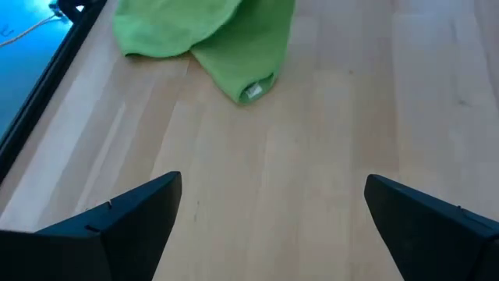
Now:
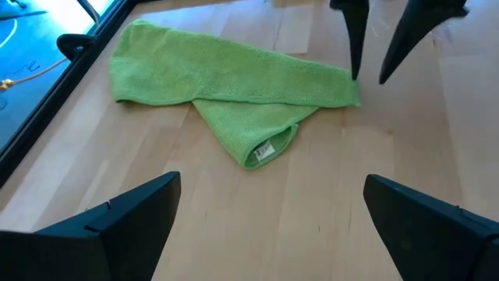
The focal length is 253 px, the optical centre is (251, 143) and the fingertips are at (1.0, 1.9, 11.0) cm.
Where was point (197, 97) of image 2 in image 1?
[196, 49]
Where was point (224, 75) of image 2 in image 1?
[218, 28]
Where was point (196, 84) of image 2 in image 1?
[194, 36]
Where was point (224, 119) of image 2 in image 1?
[220, 66]
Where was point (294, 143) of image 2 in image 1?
[277, 82]
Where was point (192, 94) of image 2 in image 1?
[191, 45]
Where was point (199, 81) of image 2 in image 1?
[196, 33]
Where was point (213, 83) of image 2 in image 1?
[209, 35]
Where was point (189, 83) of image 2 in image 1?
[188, 35]
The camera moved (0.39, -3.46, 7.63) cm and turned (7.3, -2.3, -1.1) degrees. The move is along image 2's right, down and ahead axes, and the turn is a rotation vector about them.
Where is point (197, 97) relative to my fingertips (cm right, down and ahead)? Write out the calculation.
Same point in image 1: (196, 49)
Lens distortion: small
Corrected for the turn = (196, 49) rotated by (-7.3, 2.3, 1.1) degrees = (210, 84)
Parallax in x = 210 - 197 = 13 px
Pixels from centre = 210 - 251 = -41 px
Depth = (focal length × move right - pixels from centre × move ahead) / parallax = (253 × 0.39 - (-41) × 7.63) / 13 = (98.67 - (-312.83)) / 13 = 411.5 / 13 = 31.7 cm
Right of the camera = (x - centre x) × depth / focal length = (197 - 251) × 31.7 / 253 = -6.8 cm
Down from the camera = (y - centre y) × depth / focal length = (97 - 143) × 31.7 / 253 = -5.8 cm
Offset = (right, down, depth) - fingertips = (-6.8, -5.8, 31.7) - (1.0, 1.9, 11.0) = (-7.8, -7.7, 20.7) cm
Between the fingers? no
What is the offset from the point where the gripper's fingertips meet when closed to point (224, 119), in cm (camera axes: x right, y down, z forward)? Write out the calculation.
Same point in image 1: (220, 66)
Lens distortion: small
Corrected for the turn = (220, 66) rotated by (-7.3, 2.3, 1.1) degrees = (232, 100)
Parallax in y = 100 - 119 = -19 px
Pixels from centre = 100 - 143 = -43 px
Depth = (focal length × move down - pixels from centre × move ahead) / parallax = (253 × (-3.46) - (-43) × 7.63) / (-19) = (-875.38 - (-328.09)) / (-19) = -547.29 / (-19) = 28.8 cm
Right of the camera = (x - centre x) × depth / focal length = (224 - 251) × 28.8 / 253 = -3.1 cm
Down from the camera = (y - centre y) × depth / focal length = (119 - 143) × 28.8 / 253 = -2.7 cm
Offset = (right, down, depth) - fingertips = (-3.1, -2.7, 28.8) - (1.0, 1.9, 11.0) = (-4.1, -4.6, 17.8) cm
Between the fingers? no
